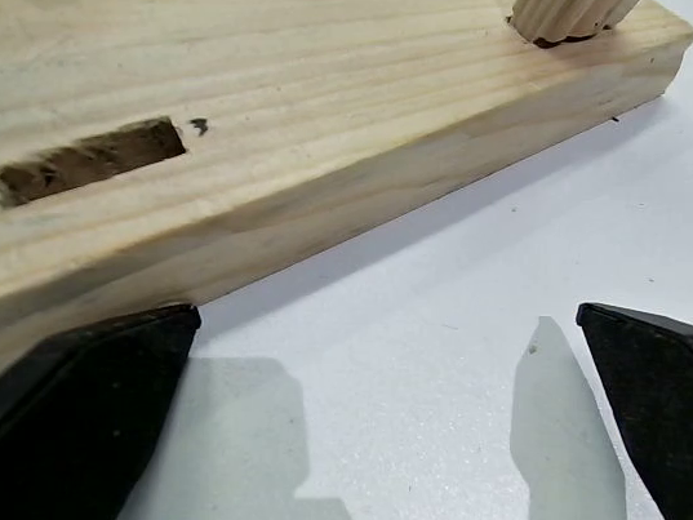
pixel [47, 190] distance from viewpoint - 88 millimetres
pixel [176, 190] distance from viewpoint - 83 millimetres
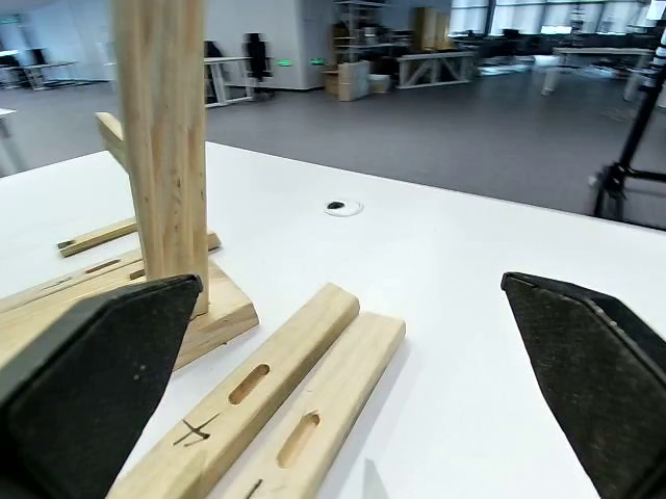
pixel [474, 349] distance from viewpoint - 245 millimetres
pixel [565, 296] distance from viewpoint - 71 millimetres
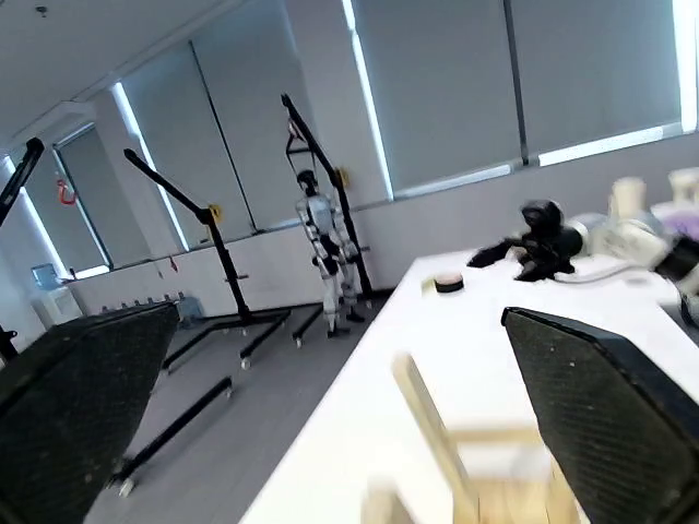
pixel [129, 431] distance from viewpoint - 76 millimetres
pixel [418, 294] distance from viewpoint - 1145 millimetres
